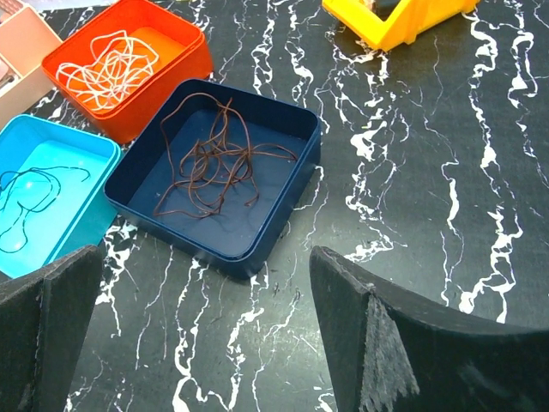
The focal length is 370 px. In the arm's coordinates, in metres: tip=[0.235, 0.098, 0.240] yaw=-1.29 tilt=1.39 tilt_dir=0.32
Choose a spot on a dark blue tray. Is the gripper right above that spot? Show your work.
Dark blue tray: at (231, 238)
Going straight down, the gripper lands at: (270, 346)
Error right in the image ~ -0.034 m
Error up in the image ~ 0.113 m
Image right, in the arm's axes = (cos(yaw), sin(yaw)) = (cos(-1.29), sin(-1.29)) = (0.277, -0.961)
Image up, in the arm's axes = (-sin(yaw), cos(yaw)) = (0.961, 0.277)
Move = error right * image right + error up * image up = -0.034 * (0.277, -0.961) + 0.113 * (0.961, 0.277) = (0.099, 0.064) m
Goal = tip + move = (0.235, 0.098) + (0.099, 0.064) = (0.334, 0.162) m
Distance to move = sqrt(0.099**2 + 0.064**2) = 0.118 m
Lined up (within 0.02 m)? 0.118 >= 0.02, so no
